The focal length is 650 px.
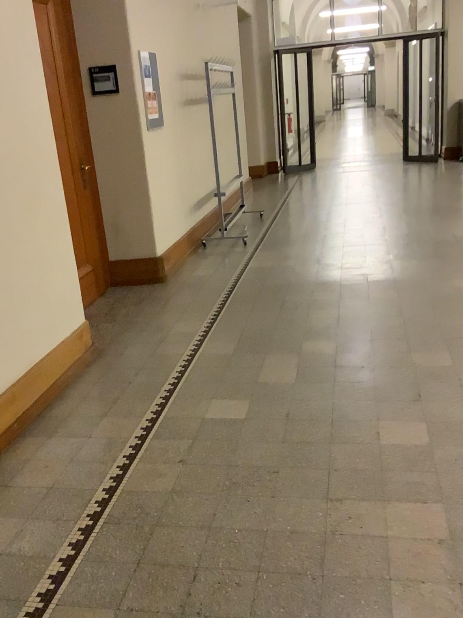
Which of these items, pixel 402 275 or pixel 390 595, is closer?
pixel 390 595

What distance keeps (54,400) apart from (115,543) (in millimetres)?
1299

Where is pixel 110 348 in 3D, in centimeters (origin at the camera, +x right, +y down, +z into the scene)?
(-76, 25, 402)

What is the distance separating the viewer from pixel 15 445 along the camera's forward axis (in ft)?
9.61

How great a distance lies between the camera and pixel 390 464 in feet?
8.35

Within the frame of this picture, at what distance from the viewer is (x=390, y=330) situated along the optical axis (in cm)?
391

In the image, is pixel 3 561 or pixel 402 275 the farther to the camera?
pixel 402 275

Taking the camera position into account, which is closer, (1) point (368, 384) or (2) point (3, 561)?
(2) point (3, 561)

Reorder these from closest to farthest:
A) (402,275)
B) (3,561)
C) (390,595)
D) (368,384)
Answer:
(390,595) < (3,561) < (368,384) < (402,275)

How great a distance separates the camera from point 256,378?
343 cm

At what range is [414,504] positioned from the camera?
2291mm

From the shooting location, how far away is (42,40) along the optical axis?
366cm

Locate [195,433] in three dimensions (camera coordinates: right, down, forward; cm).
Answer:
(-16, 56, 293)

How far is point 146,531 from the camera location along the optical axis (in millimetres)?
2280

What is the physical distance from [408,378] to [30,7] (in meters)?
2.72

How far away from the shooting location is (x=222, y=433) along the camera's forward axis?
114 inches

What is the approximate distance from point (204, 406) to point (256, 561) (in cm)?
116

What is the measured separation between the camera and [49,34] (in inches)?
152

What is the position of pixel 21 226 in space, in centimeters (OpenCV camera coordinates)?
(-104, -41, 319)

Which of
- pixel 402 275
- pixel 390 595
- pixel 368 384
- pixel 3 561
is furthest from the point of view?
pixel 402 275

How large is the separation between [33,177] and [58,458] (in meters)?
1.45

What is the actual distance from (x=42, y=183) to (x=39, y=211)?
0.16 m

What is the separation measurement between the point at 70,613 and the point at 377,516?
3.46ft
